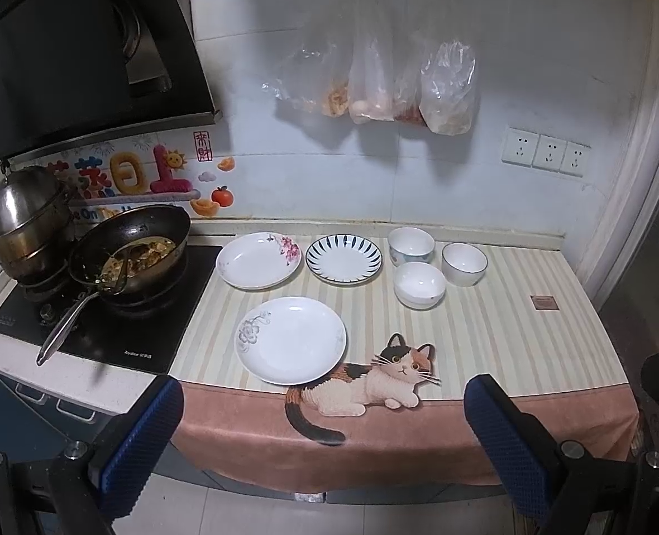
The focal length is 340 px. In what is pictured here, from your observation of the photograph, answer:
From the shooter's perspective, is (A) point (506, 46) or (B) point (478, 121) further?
(B) point (478, 121)

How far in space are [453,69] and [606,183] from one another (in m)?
0.607

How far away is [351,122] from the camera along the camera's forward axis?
0.727 metres

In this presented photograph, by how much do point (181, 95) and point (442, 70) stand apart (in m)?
0.516

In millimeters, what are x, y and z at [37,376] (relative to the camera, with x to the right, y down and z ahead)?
(-677, 248, 545)

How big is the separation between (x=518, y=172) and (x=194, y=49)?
31.26 inches

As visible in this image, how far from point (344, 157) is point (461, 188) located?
309mm

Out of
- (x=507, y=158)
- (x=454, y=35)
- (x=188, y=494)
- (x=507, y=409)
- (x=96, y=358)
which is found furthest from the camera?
(x=188, y=494)

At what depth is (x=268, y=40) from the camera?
602 millimetres

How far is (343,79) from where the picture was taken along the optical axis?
1.973ft

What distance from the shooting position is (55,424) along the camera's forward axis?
29.21 inches

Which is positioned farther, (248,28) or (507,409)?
(248,28)

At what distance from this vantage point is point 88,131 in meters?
0.653

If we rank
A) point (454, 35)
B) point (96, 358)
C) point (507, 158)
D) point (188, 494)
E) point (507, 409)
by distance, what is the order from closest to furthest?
1. point (507, 409)
2. point (454, 35)
3. point (96, 358)
4. point (507, 158)
5. point (188, 494)

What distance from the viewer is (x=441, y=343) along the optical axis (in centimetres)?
65.2

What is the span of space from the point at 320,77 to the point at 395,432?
0.663m

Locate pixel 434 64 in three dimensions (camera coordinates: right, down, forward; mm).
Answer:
(191, -369, 521)

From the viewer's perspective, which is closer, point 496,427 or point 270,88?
point 496,427

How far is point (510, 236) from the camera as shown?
881 mm

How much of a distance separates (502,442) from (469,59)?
24.28 inches

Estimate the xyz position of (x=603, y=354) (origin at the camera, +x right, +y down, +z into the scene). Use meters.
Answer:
(0.652, 0.200, 0.595)

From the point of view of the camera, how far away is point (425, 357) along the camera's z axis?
627 mm

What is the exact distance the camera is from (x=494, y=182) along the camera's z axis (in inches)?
31.07
